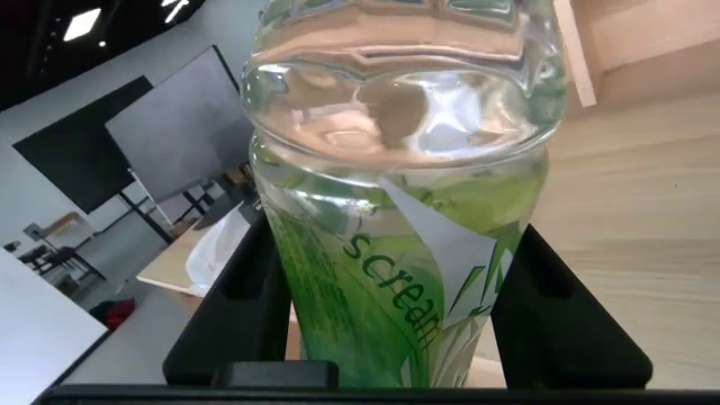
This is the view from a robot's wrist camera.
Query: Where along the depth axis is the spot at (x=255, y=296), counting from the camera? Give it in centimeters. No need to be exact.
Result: 8 cm
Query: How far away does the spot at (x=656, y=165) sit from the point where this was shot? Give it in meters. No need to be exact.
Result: 0.38 m
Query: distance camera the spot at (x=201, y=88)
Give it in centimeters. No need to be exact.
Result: 97 cm
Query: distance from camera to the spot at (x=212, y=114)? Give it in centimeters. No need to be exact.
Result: 99 cm
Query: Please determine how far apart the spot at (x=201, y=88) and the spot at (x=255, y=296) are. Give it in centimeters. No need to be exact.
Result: 101 cm
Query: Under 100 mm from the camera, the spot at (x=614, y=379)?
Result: yep
